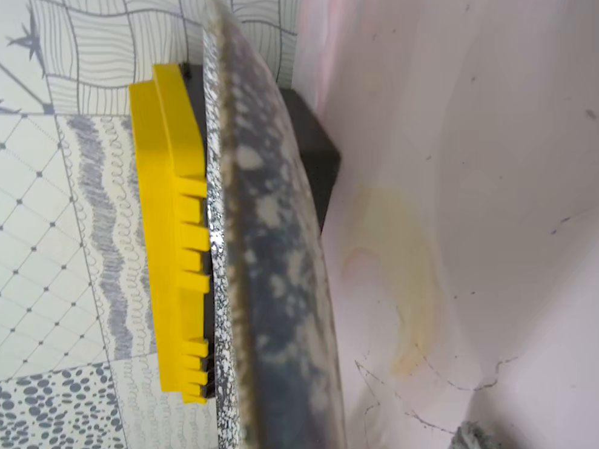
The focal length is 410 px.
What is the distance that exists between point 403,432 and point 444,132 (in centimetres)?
22.4

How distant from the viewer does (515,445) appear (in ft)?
0.710

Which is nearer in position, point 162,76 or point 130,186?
point 162,76

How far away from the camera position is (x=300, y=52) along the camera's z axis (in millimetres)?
470

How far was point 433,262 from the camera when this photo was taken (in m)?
0.272

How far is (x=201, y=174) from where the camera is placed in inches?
12.80

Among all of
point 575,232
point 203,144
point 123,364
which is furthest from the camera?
point 123,364

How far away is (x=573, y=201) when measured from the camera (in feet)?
0.584

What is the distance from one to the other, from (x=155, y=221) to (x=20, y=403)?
0.563 m

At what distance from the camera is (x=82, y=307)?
627 millimetres

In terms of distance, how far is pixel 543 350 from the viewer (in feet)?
0.644

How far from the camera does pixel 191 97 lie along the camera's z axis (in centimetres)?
37.6

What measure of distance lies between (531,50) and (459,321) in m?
0.146

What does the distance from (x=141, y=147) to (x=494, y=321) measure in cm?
27.8

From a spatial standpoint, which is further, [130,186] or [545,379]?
[130,186]

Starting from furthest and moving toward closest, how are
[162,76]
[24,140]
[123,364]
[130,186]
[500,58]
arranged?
[123,364]
[130,186]
[24,140]
[162,76]
[500,58]

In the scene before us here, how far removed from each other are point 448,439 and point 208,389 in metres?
0.324

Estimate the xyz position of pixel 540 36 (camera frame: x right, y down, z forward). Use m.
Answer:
(0.112, -0.081, 0.190)

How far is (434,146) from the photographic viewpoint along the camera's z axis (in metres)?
0.264

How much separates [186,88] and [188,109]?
40 mm

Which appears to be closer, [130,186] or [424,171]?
[424,171]

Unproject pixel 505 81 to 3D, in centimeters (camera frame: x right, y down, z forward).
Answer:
(10.7, -6.8, 21.0)

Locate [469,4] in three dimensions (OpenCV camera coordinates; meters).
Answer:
(0.095, -0.113, 0.229)
